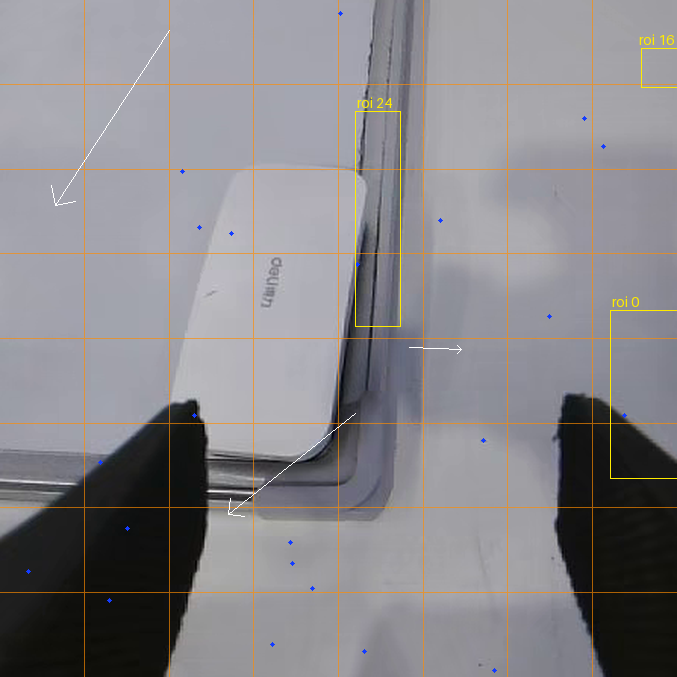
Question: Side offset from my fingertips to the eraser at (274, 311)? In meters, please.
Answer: left by 0.037 m

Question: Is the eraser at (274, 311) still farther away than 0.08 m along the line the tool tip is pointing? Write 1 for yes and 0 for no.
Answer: 1

